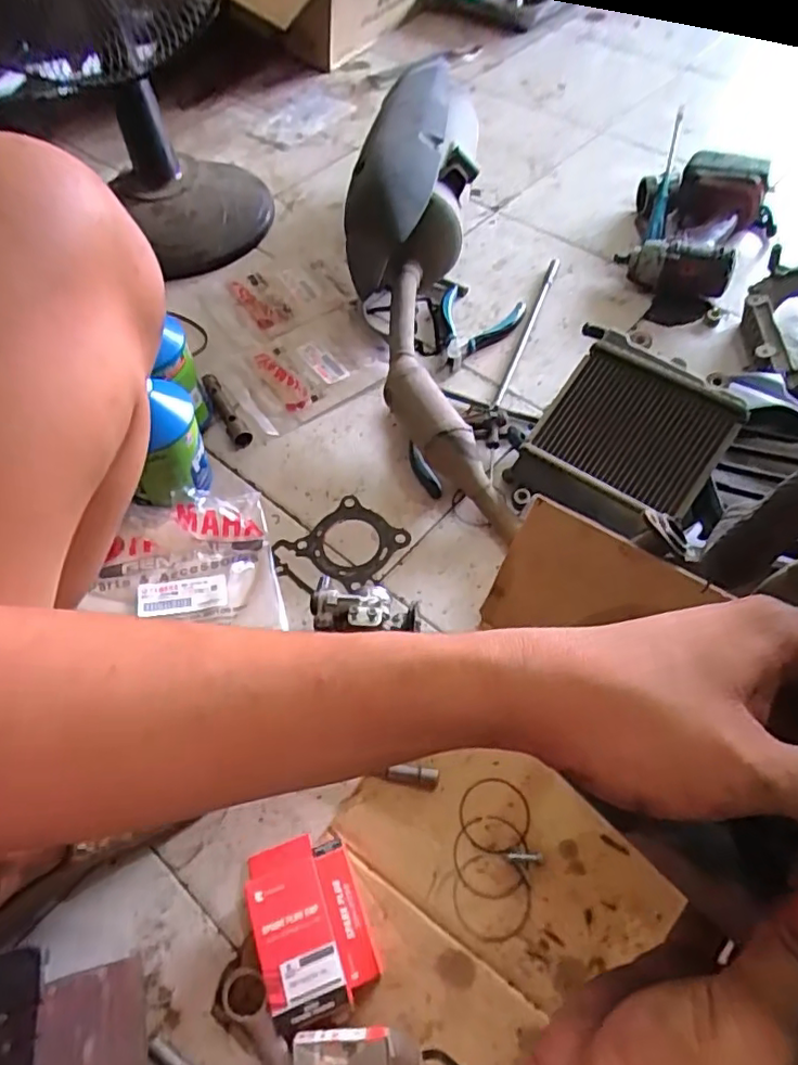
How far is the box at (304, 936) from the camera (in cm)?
47.1
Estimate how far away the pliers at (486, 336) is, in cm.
81.6
